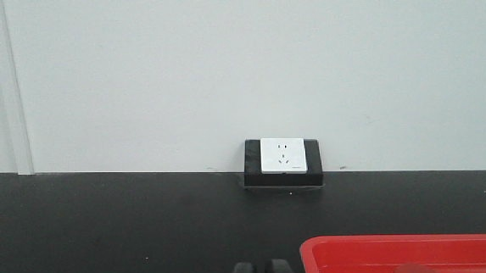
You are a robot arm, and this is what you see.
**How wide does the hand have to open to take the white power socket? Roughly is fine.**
Approx. 9 centimetres.

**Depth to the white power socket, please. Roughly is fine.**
Approx. 80 centimetres.

